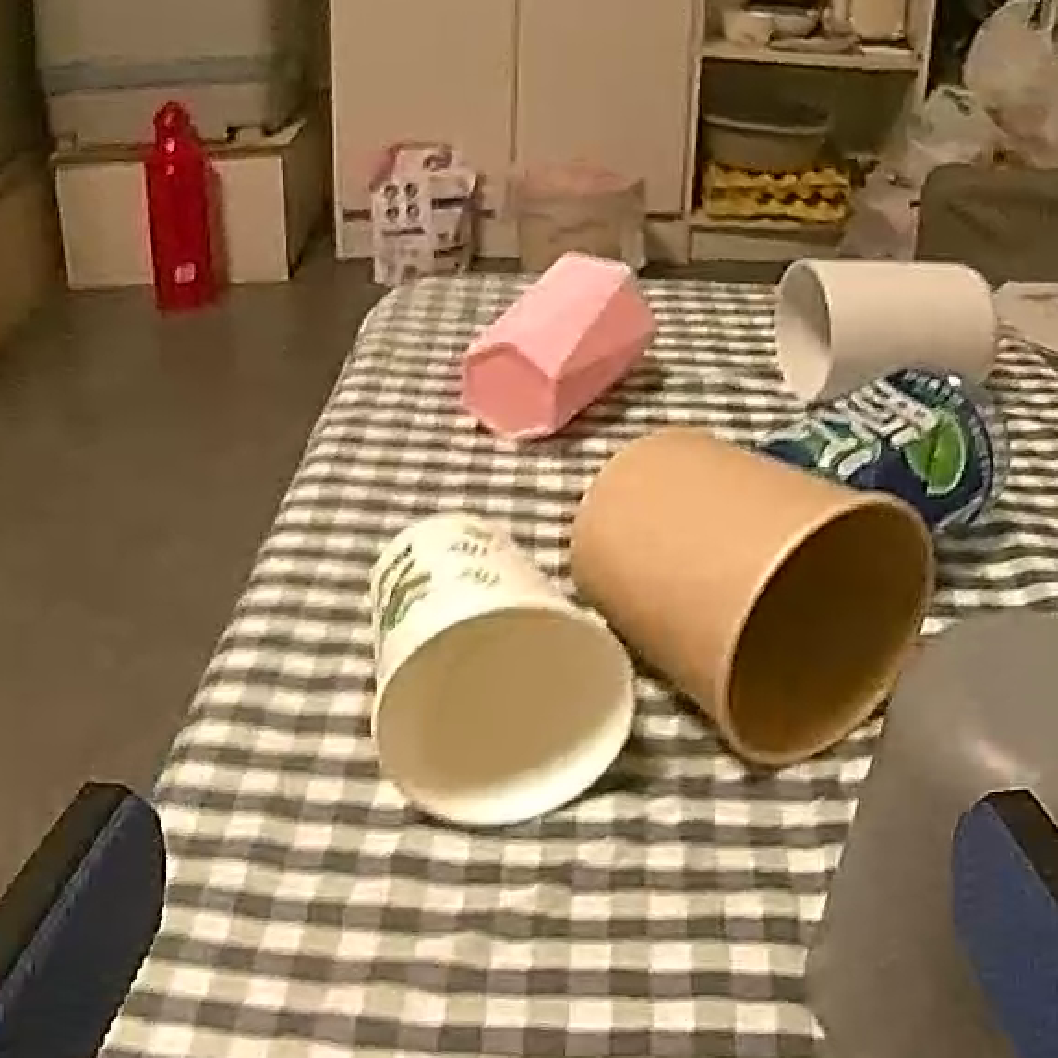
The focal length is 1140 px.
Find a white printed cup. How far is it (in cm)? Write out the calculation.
Position in the image: (488, 674)
Opposite edges: (373, 672), (631, 668)
Apparent span = sqrt((631 - 373)^2 + (672 - 668)^2) = 258 px
Physical span: about 6.8 cm
Distance = focal length * physical span / apparent span = 1140 * 6.8 / 258 = 30.0 cm
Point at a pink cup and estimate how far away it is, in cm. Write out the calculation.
Position in the image: (556, 346)
Opposite edges: (511, 303), (604, 395)
Apparent span = sqrt((604 - 511)^2 + (395 - 303)^2) = 131 px
Physical span: about 5.9 cm
Distance = focal length * physical span / apparent span = 1140 * 5.9 / 131 = 51.3 cm
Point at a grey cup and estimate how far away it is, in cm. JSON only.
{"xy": [914, 931], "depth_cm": 21.1}
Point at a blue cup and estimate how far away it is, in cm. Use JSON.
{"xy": [894, 444], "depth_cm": 37.9}
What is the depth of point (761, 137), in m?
2.176
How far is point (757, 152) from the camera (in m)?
2.195
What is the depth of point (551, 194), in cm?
188.3
